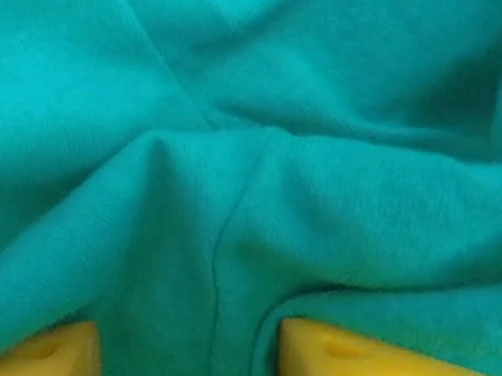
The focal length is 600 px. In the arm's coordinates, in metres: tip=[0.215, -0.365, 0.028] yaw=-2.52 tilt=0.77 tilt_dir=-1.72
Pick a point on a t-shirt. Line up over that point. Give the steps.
T-shirt: pixel (181, 55)
Spot straight below the gripper: (186, 353)
Gap right in the picture ≈ -0.005 m
Gap up in the picture ≈ 0.045 m
Picture right, in the arm's axes = (cos(yaw), sin(yaw)) = (cos(-2.52), sin(-2.52)) = (-0.813, -0.582)
Picture up, in the arm's axes = (-sin(yaw), cos(yaw)) = (0.582, -0.813)
Move = gap right × picture right + gap up × picture up = -0.005 × (-0.813, -0.582) + 0.045 × (0.582, -0.813) = (0.030, -0.034) m
Goal = tip + move = (0.215, -0.365) + (0.030, -0.034) = (0.245, -0.399) m
Distance to move = √(0.030² + (-0.034)²) = 0.045 m
Lined up already (within 0.02 m)? 0.045 ≥ 0.02, so no
